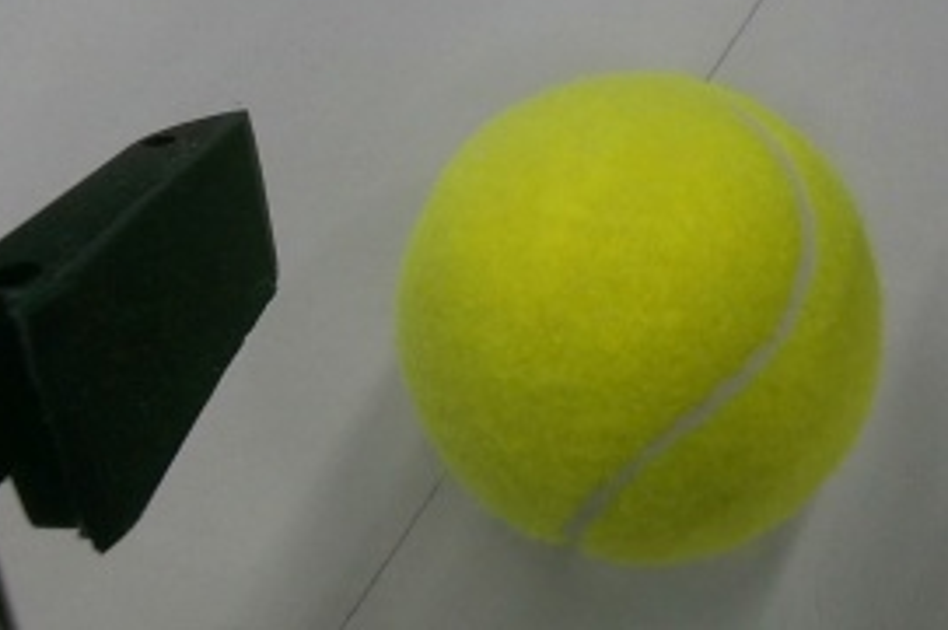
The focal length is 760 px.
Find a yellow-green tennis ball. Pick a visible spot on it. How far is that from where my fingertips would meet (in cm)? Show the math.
Where the fingertips would meet: pixel (610, 177), depth: about 10.8 cm
Yellow-green tennis ball: pixel (641, 302), depth: about 7.8 cm
Forward = object depth - fingertip depth = 7.8 - 10.8 = -3.0 cm
Right of the fingertips: about 0.2 cm
Down from the fingertips: about 1.4 cm
Total distance = sqrt(forward^2 + right^2 + down^2) = sqrt((-3.0)^2 + 0.2^2 + 1.4^2) = 3.3 cm
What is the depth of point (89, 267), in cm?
6.3
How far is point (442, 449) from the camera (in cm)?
9.4
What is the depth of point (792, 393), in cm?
8.2
